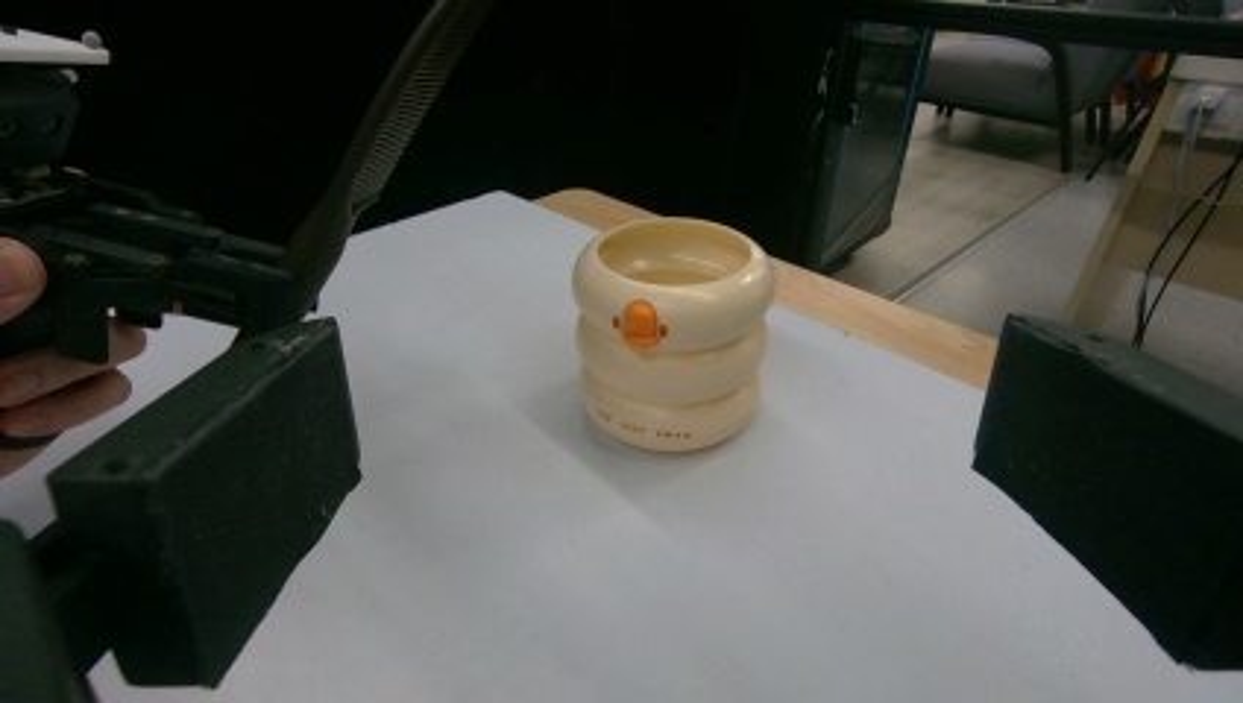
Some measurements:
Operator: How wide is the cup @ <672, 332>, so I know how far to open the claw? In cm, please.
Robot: around 9.6 cm
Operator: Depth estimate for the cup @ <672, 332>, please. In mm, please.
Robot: around 290 mm
